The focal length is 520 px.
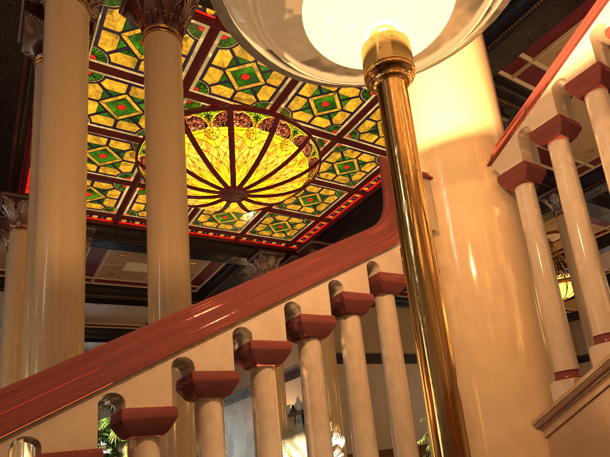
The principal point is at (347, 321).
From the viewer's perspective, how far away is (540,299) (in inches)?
57.0

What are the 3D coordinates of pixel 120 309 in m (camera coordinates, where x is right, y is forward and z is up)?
(-6.53, 14.98, 0.33)

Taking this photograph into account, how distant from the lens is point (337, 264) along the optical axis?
1320 mm

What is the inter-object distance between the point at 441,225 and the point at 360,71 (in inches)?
25.3

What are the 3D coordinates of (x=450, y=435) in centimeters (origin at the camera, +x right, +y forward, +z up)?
(14, 67, -15)

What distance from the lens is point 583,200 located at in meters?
1.38

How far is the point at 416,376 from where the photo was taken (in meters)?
17.4

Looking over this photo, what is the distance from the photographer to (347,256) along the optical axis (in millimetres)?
1352

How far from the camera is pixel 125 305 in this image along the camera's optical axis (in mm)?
14743

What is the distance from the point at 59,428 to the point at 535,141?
1.36 meters

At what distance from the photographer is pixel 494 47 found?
255 inches

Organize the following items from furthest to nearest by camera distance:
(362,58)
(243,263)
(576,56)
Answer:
(243,263) → (576,56) → (362,58)

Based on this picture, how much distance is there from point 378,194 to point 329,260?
30.1 ft

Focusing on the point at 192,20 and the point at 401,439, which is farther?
the point at 192,20

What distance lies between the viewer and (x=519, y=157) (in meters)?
1.51

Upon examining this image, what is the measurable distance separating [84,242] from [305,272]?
3.42 metres

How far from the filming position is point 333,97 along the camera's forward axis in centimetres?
740

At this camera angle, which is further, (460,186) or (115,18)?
(115,18)

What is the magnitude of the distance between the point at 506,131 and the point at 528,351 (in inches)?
27.0

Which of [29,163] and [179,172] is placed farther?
[29,163]

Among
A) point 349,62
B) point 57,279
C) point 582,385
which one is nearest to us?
point 349,62

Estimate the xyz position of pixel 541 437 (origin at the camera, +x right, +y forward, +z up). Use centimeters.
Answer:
(52, 138, -31)

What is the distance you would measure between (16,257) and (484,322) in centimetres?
862
